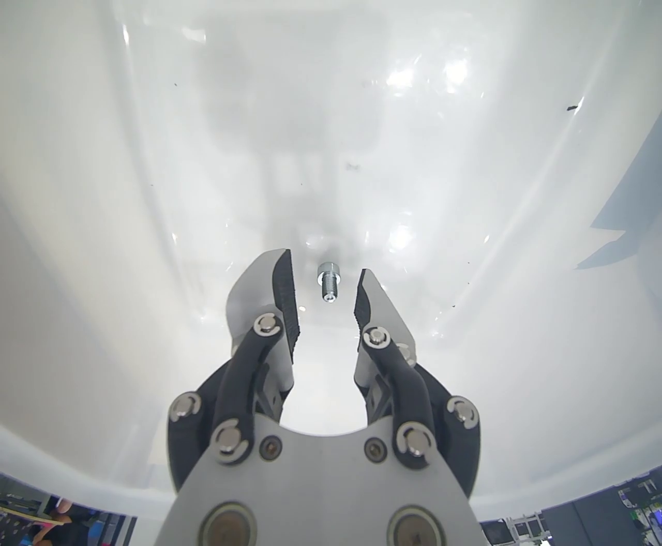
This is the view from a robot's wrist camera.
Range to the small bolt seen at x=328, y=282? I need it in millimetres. 128 mm
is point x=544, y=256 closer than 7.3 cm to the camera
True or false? False
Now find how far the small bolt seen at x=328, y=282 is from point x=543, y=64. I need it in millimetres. 121 mm
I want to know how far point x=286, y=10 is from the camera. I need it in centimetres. 7.2 cm
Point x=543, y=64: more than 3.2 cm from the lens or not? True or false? True
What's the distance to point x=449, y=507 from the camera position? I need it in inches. 1.9 in
